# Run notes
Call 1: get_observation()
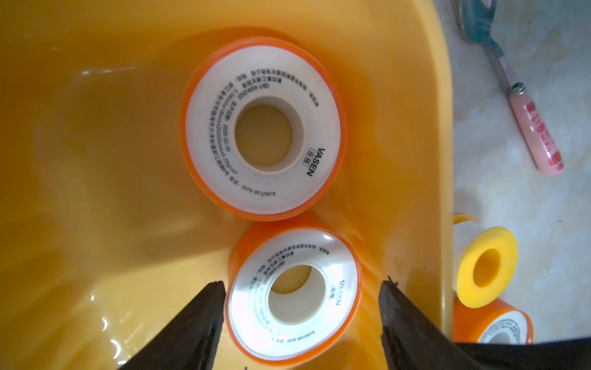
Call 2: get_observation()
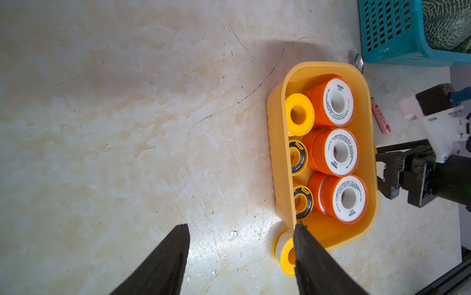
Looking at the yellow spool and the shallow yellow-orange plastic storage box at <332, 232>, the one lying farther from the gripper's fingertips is the shallow yellow-orange plastic storage box.
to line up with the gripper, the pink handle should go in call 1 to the left.
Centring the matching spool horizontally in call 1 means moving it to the left.
